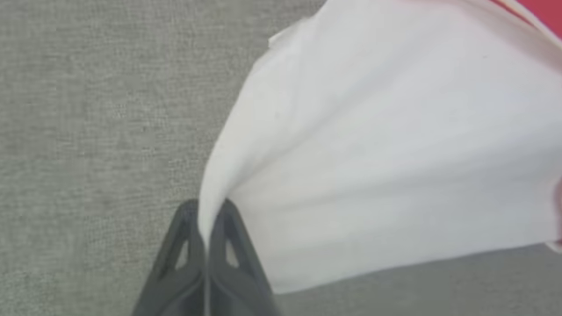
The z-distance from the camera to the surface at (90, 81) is 17.5 centimeters.
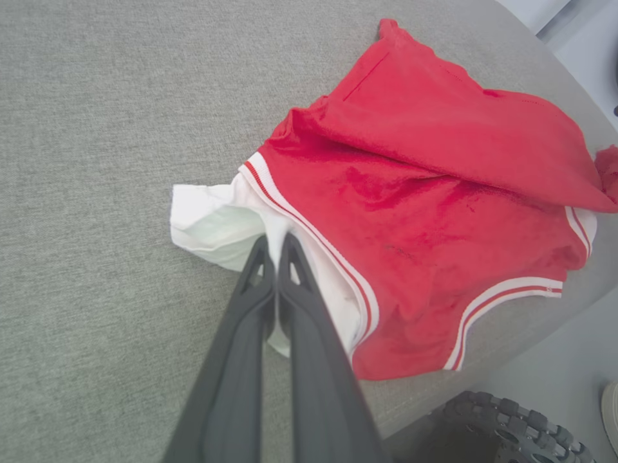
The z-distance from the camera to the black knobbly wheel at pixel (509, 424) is 43.6 centimeters.
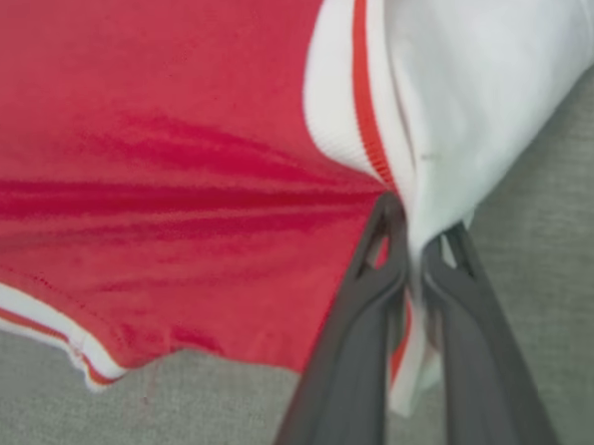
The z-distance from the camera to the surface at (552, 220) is 13.0 centimeters.
